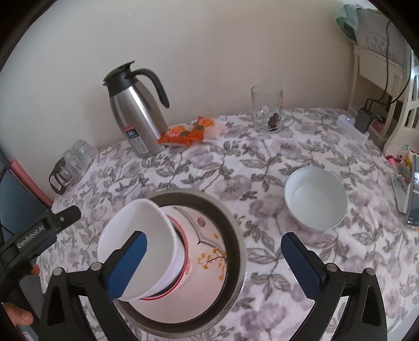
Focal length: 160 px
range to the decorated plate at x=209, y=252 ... 21.3 centimeters
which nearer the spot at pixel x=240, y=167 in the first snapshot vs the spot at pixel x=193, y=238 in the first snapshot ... the spot at pixel x=193, y=238 in the first snapshot
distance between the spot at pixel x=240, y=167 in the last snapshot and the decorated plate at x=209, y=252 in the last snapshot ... 19.7 centimeters
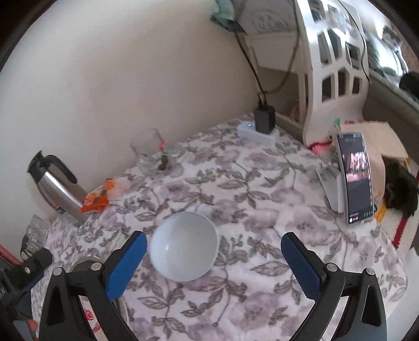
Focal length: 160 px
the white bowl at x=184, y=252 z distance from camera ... 26.0 centimeters
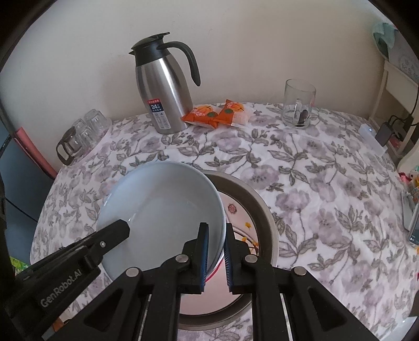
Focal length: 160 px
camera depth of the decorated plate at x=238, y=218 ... 21.7 centimeters
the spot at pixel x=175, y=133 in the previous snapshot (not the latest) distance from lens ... 52.0 centimeters
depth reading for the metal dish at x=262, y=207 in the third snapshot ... 20.4 centimeters
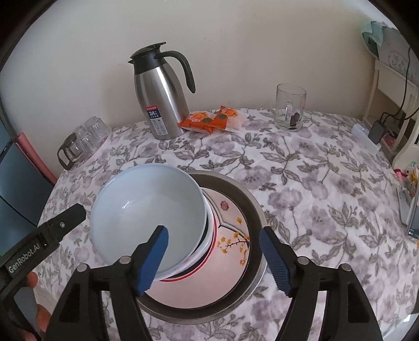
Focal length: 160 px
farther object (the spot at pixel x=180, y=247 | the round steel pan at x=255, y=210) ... the round steel pan at x=255, y=210
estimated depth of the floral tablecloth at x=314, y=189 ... 27.5 centimeters
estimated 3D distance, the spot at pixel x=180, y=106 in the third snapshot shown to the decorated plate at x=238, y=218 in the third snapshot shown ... 31.3 centimeters
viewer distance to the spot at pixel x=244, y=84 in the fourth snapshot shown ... 44.3 centimeters
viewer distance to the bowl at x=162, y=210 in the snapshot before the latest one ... 15.0 centimeters
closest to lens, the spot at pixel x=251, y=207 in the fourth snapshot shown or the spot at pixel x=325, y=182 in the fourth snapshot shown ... the spot at pixel x=251, y=207 in the fourth snapshot shown
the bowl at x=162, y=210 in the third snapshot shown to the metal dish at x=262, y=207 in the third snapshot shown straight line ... 12.6 centimeters
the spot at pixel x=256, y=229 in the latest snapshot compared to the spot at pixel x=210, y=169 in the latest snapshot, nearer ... the spot at pixel x=256, y=229 in the latest snapshot
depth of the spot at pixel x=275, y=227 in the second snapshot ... 25.4 centimeters
